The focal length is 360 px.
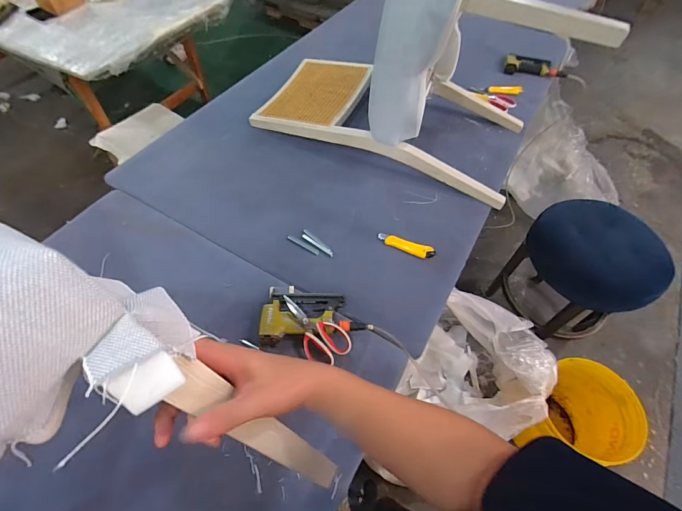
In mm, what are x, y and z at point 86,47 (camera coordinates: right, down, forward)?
(-1107, -906, 1556)

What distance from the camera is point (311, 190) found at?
3.421 feet

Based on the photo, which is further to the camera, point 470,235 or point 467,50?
point 467,50

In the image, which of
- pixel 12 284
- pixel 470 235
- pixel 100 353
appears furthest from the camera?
pixel 470 235

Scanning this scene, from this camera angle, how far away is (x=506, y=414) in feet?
3.53

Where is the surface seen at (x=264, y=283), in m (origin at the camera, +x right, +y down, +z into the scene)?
(-0.199, 0.074, 0.929)

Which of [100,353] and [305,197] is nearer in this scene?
[100,353]

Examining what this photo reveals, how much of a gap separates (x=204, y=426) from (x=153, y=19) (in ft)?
6.57

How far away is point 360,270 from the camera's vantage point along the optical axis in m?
0.96

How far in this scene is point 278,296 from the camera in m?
0.88

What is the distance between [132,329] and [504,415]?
3.710 ft

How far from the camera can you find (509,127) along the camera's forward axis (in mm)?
1257

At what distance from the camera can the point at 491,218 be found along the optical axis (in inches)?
83.64

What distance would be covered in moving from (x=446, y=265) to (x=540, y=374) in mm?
552

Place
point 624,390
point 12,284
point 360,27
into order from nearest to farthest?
1. point 12,284
2. point 624,390
3. point 360,27

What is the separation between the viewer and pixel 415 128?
3.355ft

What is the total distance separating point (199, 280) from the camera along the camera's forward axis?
0.92 metres

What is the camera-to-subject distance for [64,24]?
5.518ft

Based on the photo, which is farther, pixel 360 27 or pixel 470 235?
pixel 360 27

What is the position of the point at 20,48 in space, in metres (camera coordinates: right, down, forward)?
(-1.420, -0.919, 1.583)

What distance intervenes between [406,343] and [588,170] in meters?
1.79

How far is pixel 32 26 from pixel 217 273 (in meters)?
1.75

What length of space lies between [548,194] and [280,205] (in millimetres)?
1858
